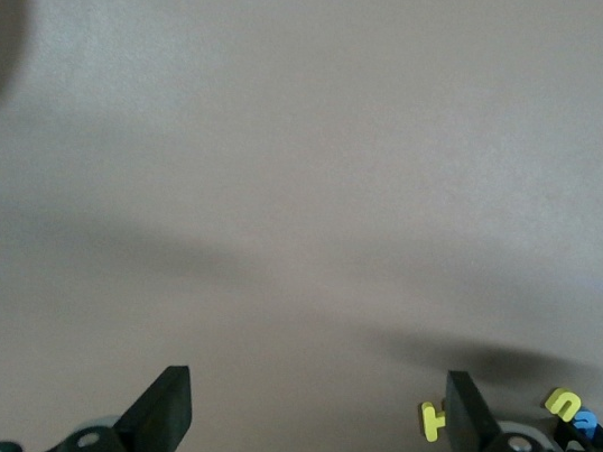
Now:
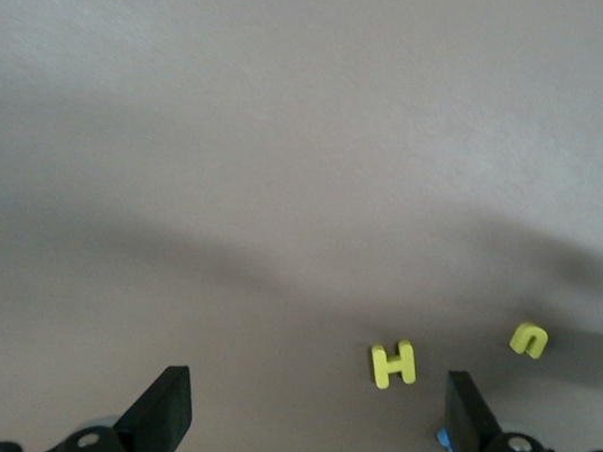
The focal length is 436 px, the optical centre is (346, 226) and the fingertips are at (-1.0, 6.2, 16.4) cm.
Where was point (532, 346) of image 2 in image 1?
[567, 409]
